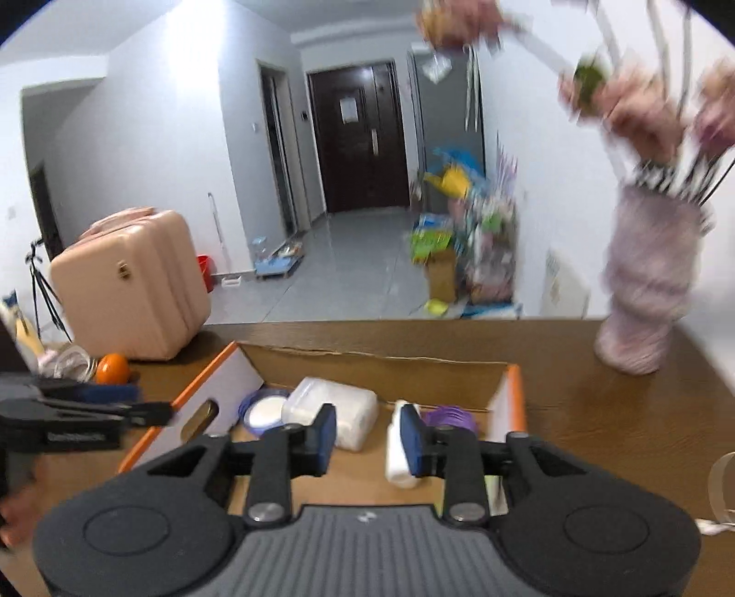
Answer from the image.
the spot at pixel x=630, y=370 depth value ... 36.1 cm
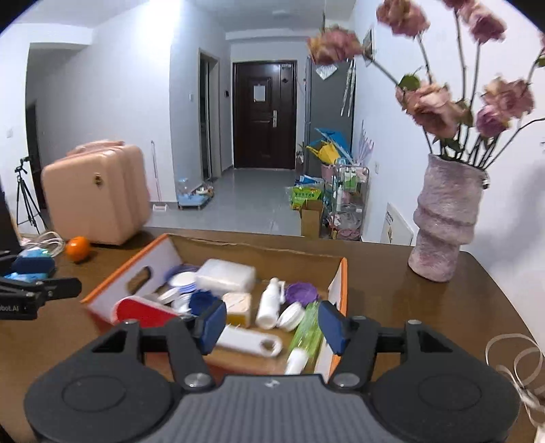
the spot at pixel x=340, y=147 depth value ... 226.9 cm
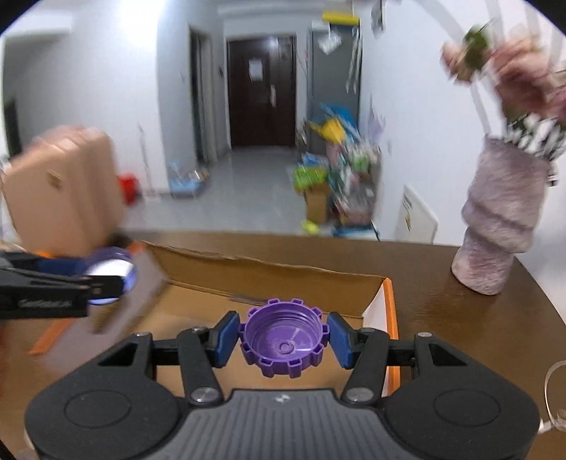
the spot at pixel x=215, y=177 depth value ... 322.4 cm
